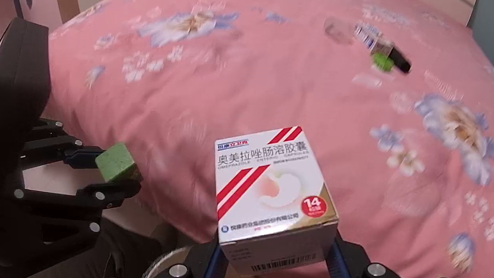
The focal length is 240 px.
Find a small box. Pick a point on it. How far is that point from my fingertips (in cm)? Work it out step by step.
Where the fingertips would meet: pixel (278, 233), depth ≈ 12.9 cm
Small box: pixel (278, 215), depth ≈ 8.4 cm
Forward = object depth − fingertip depth = 8.4 − 12.9 = -4.5 cm
Right of the fingertips ≈ 0.0 cm
Down from the fingertips ≈ -1.9 cm
Total distance = √(forward² + right² + down²) = √((-4.5)² + 0.0² + (-1.9)²) = 4.9 cm
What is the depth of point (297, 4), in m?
0.613
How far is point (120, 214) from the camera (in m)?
0.700
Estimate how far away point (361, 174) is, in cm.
25.1
